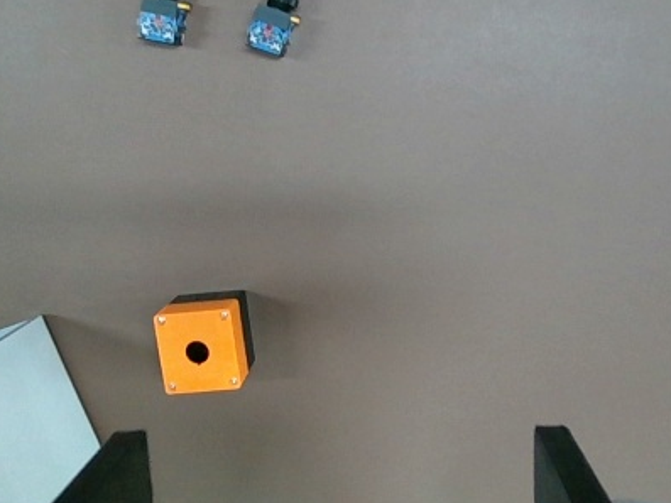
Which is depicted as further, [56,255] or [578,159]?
[56,255]

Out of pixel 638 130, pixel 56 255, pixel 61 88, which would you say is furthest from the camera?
pixel 56 255

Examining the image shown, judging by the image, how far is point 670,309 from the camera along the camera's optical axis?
2.076 feet

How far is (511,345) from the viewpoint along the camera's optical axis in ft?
2.16

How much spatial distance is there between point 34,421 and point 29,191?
0.723ft

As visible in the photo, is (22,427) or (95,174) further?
(95,174)

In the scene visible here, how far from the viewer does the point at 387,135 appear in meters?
0.62

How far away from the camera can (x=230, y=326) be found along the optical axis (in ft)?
2.02

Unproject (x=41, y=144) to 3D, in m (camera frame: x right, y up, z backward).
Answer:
(-0.288, 0.106, -0.657)

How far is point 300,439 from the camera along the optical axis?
70.6 centimetres

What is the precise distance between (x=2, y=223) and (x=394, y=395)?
0.43m

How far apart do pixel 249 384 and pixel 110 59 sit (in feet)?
1.15

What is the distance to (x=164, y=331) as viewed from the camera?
0.62m

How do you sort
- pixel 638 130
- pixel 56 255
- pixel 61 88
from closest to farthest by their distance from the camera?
pixel 638 130 < pixel 61 88 < pixel 56 255

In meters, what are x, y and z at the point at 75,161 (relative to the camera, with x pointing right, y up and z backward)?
(-0.255, 0.090, -0.658)

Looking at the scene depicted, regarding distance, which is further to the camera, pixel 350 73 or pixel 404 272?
pixel 404 272

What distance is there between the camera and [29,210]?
67.4cm

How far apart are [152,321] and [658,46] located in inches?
22.12

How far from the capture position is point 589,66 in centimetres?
58.5

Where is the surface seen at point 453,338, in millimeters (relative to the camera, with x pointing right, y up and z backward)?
(120, -87, -662)

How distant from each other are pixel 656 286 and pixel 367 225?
0.961ft

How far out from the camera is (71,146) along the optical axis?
654 millimetres

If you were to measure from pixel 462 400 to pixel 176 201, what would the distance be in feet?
1.16
